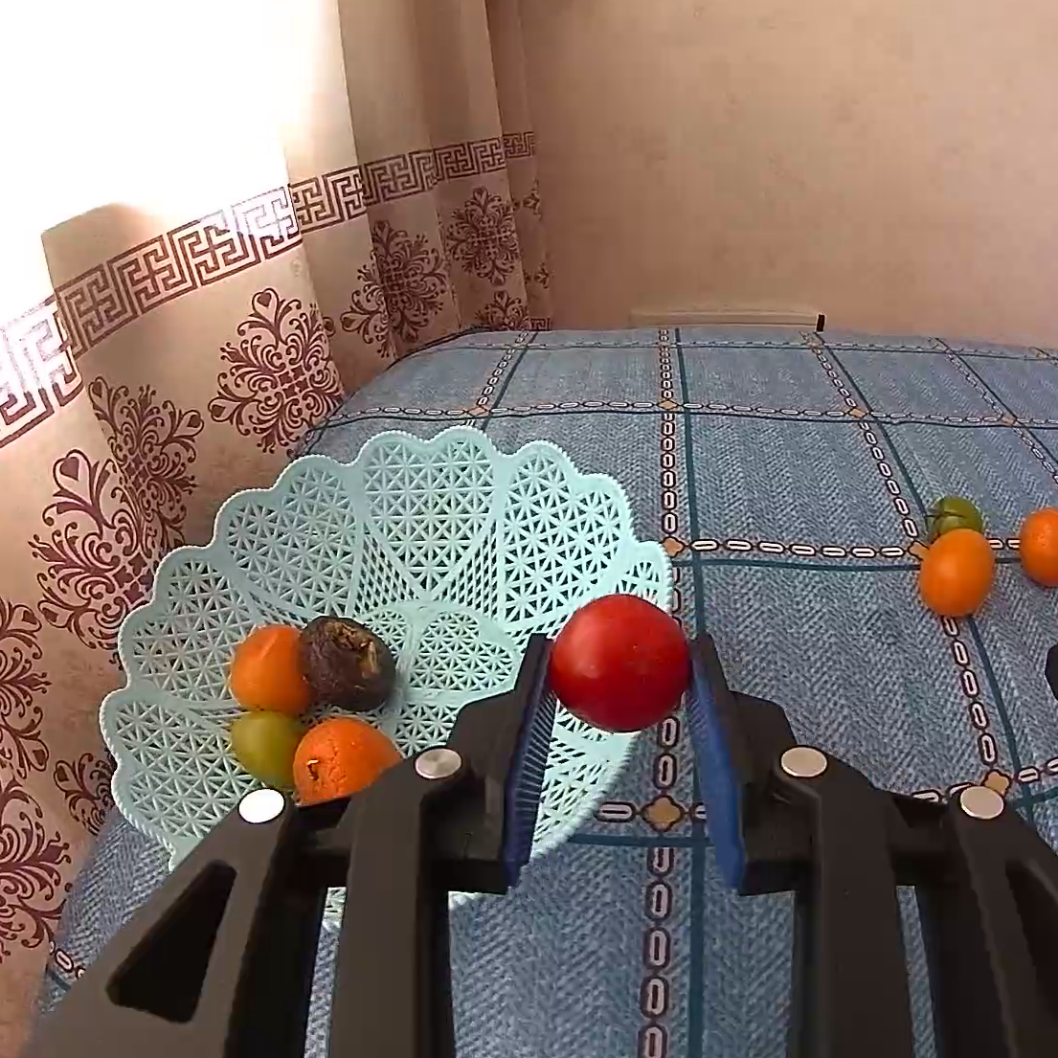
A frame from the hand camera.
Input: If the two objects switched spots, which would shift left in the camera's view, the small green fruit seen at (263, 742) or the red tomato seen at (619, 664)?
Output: The red tomato
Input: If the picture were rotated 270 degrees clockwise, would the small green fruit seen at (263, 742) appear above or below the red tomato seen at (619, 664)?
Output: Below
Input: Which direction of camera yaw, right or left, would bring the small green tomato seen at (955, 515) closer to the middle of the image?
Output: Right
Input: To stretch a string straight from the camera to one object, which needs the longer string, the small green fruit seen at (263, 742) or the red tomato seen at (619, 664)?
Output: The small green fruit
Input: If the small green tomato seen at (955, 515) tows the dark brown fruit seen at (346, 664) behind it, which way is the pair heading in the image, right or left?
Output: Right
